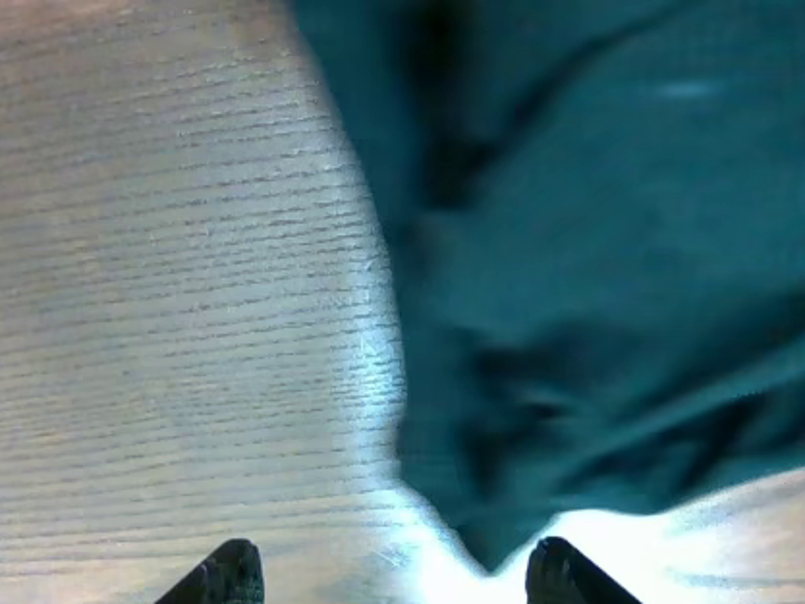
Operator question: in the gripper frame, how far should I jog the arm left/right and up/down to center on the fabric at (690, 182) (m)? 0.075 to the right / 0.040 up
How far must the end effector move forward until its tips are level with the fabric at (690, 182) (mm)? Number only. 91
